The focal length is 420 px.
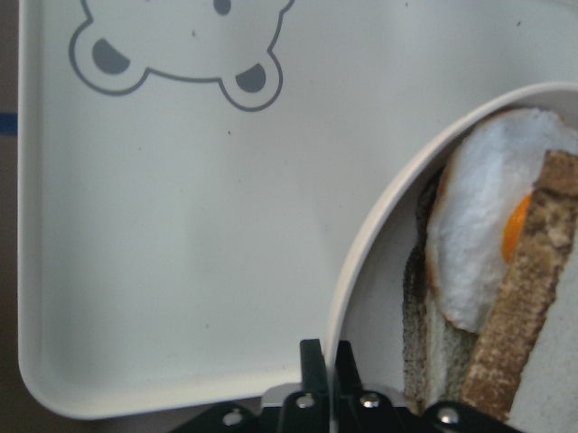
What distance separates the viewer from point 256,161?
236 millimetres

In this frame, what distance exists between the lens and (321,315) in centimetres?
26.2

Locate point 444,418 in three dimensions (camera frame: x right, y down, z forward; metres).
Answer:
(0.038, 0.049, 0.103)

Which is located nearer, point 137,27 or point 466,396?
point 466,396

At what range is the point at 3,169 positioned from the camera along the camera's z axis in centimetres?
19.6

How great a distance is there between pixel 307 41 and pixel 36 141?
0.491ft

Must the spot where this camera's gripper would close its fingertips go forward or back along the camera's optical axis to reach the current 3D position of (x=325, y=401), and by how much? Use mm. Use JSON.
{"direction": "back", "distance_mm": 43}

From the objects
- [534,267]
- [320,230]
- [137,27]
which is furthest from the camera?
[320,230]

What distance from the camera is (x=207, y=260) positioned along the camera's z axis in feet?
0.764

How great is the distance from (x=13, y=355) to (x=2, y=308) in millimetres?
25

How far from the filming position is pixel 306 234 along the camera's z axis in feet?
0.828

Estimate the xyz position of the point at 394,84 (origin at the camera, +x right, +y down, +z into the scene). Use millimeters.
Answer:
(64, -83, 260)

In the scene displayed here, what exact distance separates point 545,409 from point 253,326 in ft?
0.489

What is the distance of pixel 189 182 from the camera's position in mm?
225

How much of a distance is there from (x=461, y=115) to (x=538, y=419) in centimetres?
18.6

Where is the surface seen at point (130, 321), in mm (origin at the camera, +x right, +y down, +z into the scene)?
(-85, 55, 221)

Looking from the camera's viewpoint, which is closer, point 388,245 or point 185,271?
point 388,245

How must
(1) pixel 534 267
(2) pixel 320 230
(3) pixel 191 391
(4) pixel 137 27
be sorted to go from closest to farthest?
(1) pixel 534 267 → (4) pixel 137 27 → (3) pixel 191 391 → (2) pixel 320 230

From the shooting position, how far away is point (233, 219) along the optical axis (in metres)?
0.235

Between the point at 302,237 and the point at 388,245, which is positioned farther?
the point at 302,237

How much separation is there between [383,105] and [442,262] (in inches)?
5.34

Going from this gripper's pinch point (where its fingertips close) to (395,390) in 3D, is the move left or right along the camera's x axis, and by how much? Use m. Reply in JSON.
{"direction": "right", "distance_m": 0.030}

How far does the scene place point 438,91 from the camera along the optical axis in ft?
0.893

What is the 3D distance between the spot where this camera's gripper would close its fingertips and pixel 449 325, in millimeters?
51

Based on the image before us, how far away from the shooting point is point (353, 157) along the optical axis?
25.7 cm

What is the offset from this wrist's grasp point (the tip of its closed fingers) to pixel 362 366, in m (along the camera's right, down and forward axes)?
(0.016, 0.002, 0.008)

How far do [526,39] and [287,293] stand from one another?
0.794ft
